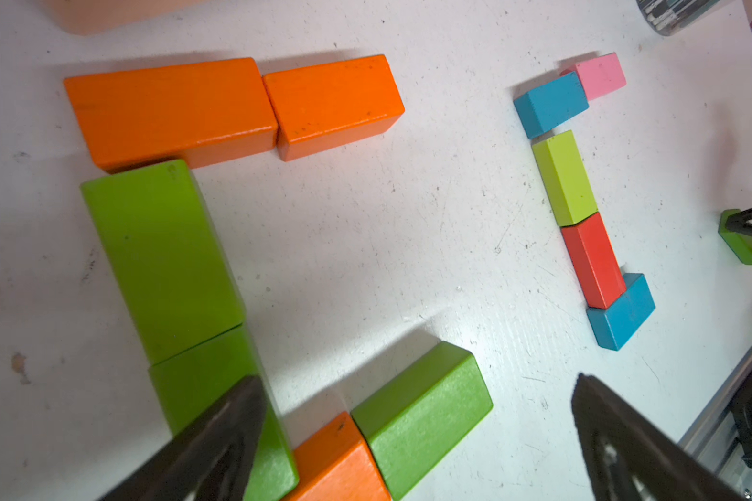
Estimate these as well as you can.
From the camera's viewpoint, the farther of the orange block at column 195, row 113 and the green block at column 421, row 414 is the green block.
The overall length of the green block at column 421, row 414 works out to 5.8 centimetres.
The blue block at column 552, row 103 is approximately 2.8 centimetres in width.
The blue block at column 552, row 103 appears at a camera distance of 22.6 centimetres.
